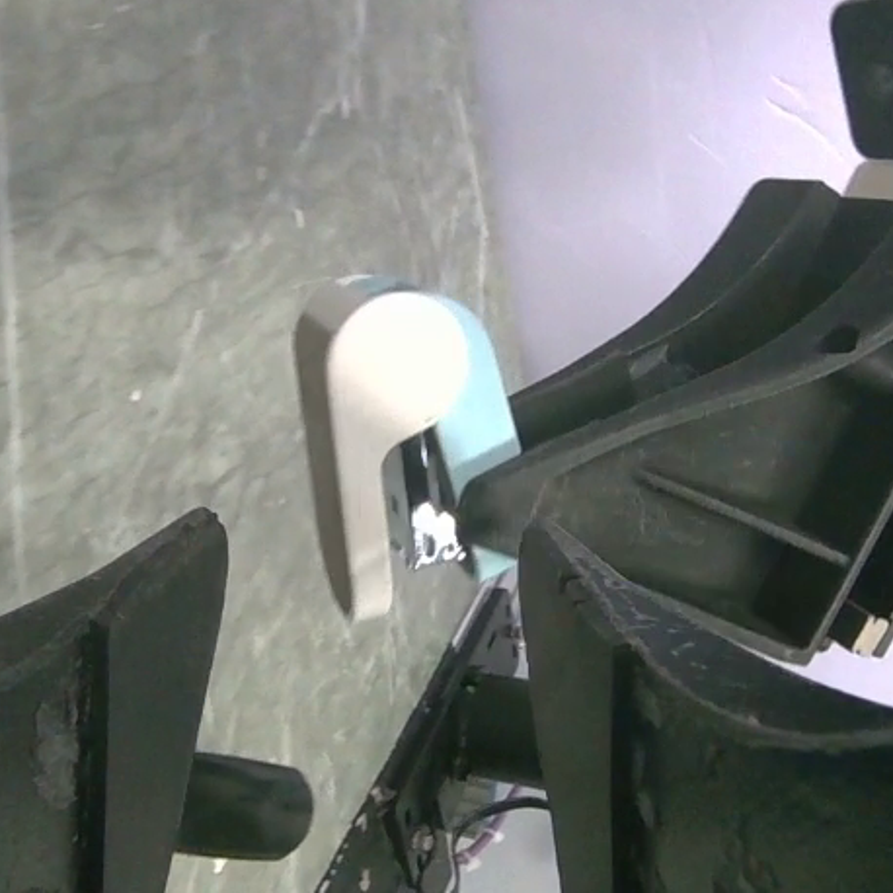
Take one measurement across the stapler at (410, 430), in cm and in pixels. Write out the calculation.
Real span ≈ 5.2 cm
Endpoints: (390, 279), (428, 565)
Span in the image = sqrt((428 - 390)^2 + (565 - 279)^2) = 289 px
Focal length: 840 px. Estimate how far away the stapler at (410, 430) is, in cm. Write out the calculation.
Distance from the camera = focal length * real span / span in the image = 840 * 5.2 / 289 = 15.1 cm
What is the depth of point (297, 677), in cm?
37.1
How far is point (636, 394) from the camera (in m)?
0.189
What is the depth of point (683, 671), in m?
0.080
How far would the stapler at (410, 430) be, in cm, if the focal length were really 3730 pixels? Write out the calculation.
Distance from the camera = focal length * real span / span in the image = 3730 * 5.2 / 289 = 67.1 cm
